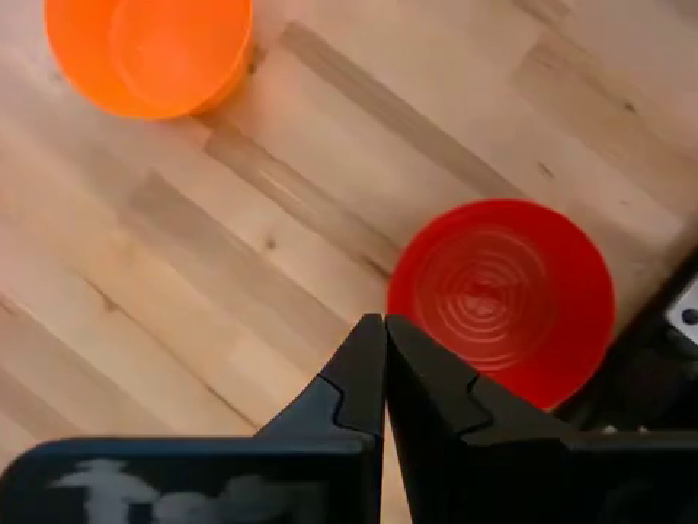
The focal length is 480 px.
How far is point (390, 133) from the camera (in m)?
0.30
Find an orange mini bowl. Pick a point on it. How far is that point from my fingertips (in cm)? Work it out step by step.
Where the fingertips would meet: pixel (394, 342), depth ~ 10.9 cm
Orange mini bowl: pixel (151, 56), depth ~ 30.3 cm
Forward = object depth - fingertip depth = 30.3 - 10.9 = 19.4 cm
Right of the fingertips ~ -13.7 cm
Down from the fingertips ~ -15.0 cm
Distance = sqrt(forward**2 + right**2 + down**2) = sqrt(19.4**2 + (-13.7)**2 + (-15.0)**2) = 28.1 cm
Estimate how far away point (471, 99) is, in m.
0.29
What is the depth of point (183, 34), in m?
0.30
